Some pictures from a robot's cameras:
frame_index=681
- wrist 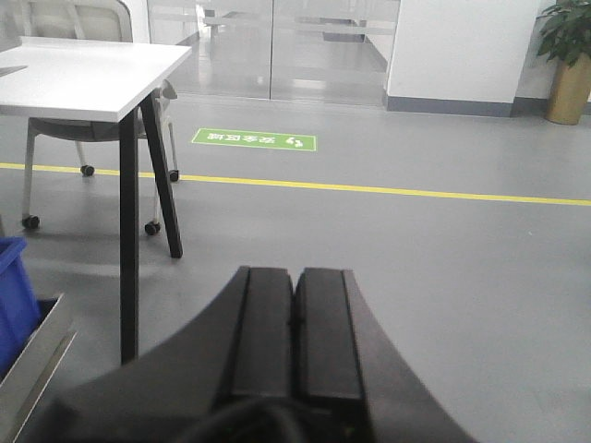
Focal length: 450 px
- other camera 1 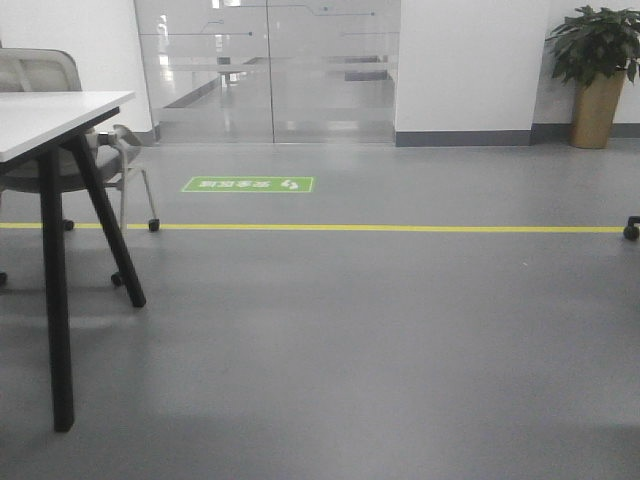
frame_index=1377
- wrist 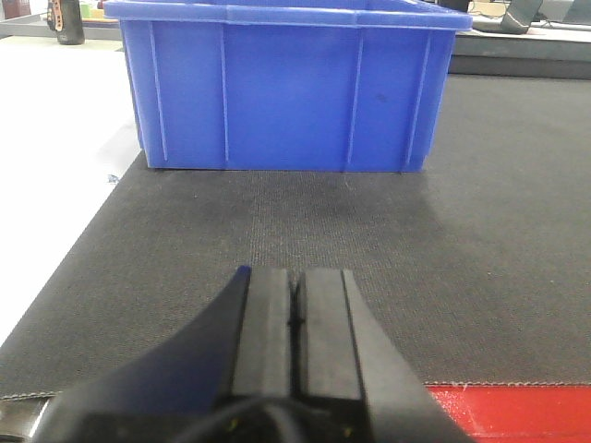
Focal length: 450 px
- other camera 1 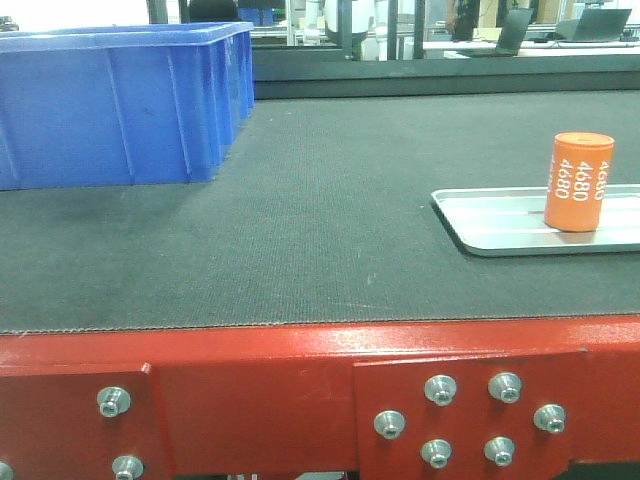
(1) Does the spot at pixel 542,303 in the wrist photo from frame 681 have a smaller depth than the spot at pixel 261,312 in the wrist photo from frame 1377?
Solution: No
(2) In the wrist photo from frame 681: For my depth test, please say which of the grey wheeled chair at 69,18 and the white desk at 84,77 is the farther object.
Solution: The grey wheeled chair
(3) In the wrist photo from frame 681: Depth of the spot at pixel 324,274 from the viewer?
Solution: 0.4 feet
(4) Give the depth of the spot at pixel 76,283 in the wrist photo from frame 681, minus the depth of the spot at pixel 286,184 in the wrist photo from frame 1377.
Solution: 3.7 feet
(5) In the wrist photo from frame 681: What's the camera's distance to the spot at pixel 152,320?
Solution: 4.7 feet
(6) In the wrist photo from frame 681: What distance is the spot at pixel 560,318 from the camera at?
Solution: 5.1 feet
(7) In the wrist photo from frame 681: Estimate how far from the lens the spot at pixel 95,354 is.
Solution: 4.3 feet
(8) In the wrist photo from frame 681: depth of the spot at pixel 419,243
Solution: 6.4 feet
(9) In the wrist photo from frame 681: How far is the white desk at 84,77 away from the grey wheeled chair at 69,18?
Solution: 2.1 feet
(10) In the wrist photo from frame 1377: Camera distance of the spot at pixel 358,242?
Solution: 1.2 feet
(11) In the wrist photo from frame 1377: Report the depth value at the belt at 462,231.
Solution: 1.3 feet
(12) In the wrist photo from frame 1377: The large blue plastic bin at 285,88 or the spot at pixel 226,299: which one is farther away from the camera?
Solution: The large blue plastic bin at 285,88
